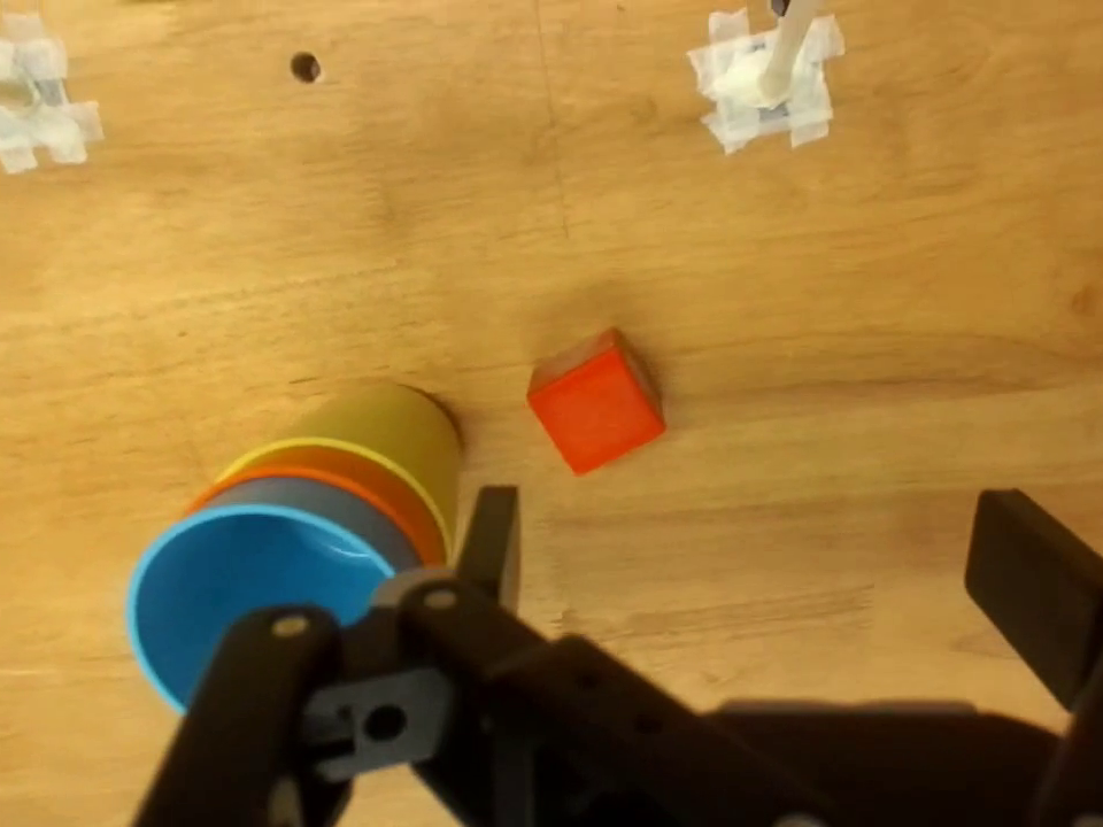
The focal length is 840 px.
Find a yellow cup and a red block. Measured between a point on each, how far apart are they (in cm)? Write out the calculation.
Yellow cup: at (383, 423), depth ≈ 27.7 cm
Red block: at (593, 392), depth ≈ 29.1 cm
Gap across the image ≈ 7.0 cm
Depth gap = 29.1 - 27.7 = 1.4 cm
Total distance = sqrt(gap across the image^2 + depth gap^2) = sqrt(7.0^2 + 1.4^2) = 7.1 cm
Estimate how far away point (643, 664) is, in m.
0.37
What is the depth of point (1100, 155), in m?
0.28
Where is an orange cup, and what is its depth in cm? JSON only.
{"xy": [332, 466], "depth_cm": 23.4}
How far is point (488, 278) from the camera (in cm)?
30.7
